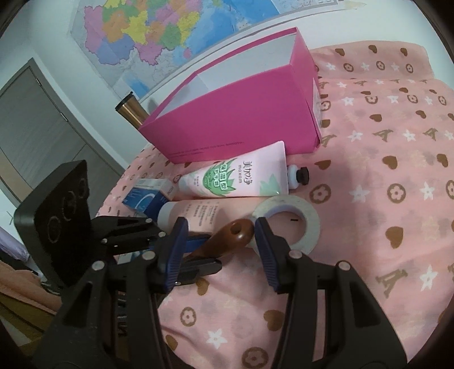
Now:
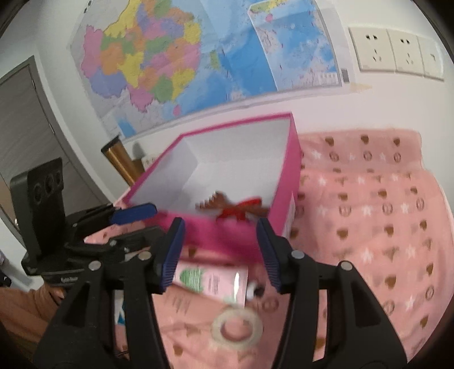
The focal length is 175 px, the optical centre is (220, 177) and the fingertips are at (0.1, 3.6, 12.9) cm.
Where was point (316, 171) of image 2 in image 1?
[334, 79]
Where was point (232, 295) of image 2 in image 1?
[270, 184]
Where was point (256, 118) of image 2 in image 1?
[264, 38]
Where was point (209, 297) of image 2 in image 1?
[240, 194]
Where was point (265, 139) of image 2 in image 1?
[277, 57]
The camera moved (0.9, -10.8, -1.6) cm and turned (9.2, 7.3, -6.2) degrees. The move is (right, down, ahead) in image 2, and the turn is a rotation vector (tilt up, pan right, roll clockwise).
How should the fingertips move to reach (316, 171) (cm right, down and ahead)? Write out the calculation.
In image 1: (334, 79)
Lens distortion: too large to triangulate
Depth by eye ≈ 30.6 cm
Right of the camera ≈ 18.9 cm
Down from the camera ≈ -1.3 cm
From the fingertips = (right, down, depth) − fingertips = (18.9, -1.3, 30.6) − (0.1, 3.6, 12.9) = (18.8, -4.9, 17.7) cm
Between the fingers? no
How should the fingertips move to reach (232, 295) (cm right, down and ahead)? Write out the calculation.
In image 1: (270, 184)
Lens distortion: too large to triangulate
Depth by eye ≈ 17.2 cm
Right of the camera ≈ 1.5 cm
Down from the camera ≈ 14.0 cm
From the fingertips = (right, down, depth) − fingertips = (1.5, 14.0, 17.2) − (0.1, 3.6, 12.9) = (1.4, 10.4, 4.3) cm
Between the fingers? no
